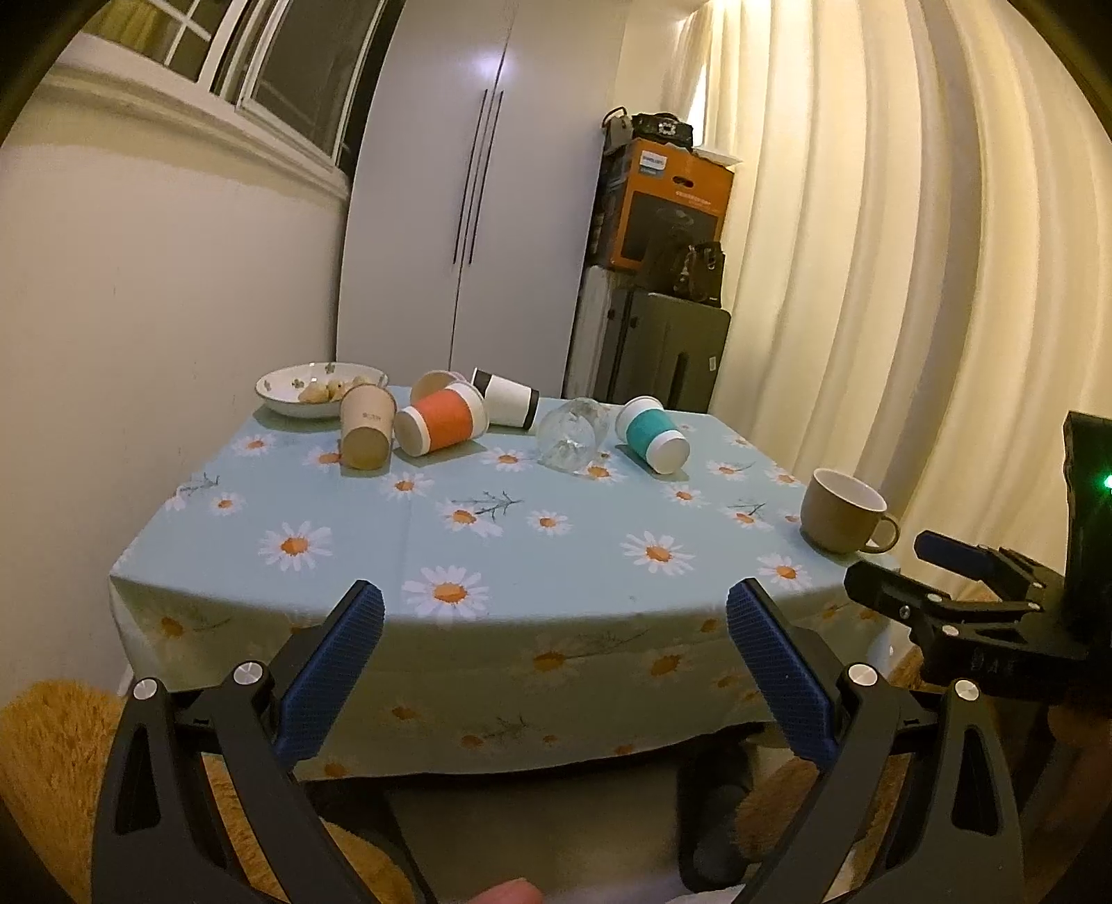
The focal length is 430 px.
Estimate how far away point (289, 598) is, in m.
0.237
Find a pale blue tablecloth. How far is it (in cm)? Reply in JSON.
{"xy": [556, 530], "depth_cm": 37.7}
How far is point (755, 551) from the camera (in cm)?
39.1
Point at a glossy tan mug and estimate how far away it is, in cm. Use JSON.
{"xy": [841, 510], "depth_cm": 37.4}
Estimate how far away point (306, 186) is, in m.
0.943
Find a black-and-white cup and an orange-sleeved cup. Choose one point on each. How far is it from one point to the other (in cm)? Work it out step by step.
Black-and-white cup: pixel (505, 407), depth ≈ 54.9 cm
Orange-sleeved cup: pixel (438, 421), depth ≈ 44.5 cm
Difference across the image ≈ 6.6 cm
Depth difference = 54.9 - 44.5 = 10.4 cm
Distance = √(difference across the image² + depth difference²) = √(6.6² + 10.4²) = 12.3 cm
